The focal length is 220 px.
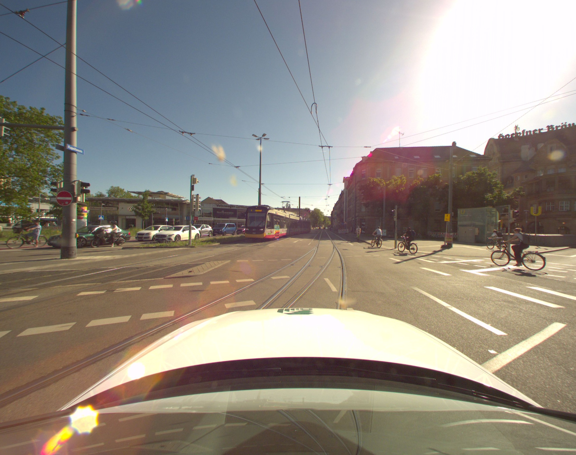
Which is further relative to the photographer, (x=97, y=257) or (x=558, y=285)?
(x=97, y=257)

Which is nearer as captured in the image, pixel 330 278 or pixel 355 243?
pixel 330 278

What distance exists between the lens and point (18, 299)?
14.8ft

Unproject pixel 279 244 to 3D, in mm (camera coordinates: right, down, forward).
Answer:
(-1103, 1590, 19214)

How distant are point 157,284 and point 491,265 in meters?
13.6

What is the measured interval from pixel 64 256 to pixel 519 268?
815 inches

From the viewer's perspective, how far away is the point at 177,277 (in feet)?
21.2

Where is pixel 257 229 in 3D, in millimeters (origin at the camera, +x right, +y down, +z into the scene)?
(-3212, 268, 19886)

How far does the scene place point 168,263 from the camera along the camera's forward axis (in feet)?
29.7

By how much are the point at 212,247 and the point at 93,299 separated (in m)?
11.2

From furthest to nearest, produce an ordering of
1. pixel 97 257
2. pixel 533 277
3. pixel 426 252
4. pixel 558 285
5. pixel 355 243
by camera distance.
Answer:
pixel 355 243 → pixel 426 252 → pixel 97 257 → pixel 533 277 → pixel 558 285

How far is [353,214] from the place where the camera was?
5573 cm

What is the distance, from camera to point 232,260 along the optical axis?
9916 millimetres

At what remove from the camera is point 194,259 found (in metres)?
10.3

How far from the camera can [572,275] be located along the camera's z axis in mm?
7719

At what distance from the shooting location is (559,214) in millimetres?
39132

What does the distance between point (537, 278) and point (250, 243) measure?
1738 centimetres

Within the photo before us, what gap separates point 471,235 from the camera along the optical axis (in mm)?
25165

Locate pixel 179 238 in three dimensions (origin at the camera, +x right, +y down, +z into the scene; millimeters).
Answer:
(-9351, 1010, 17944)

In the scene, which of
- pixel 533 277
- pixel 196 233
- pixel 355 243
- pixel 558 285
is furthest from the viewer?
pixel 355 243

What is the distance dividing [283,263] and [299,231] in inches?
1245

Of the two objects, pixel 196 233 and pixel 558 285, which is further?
pixel 196 233

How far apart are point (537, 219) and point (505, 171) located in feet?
57.9
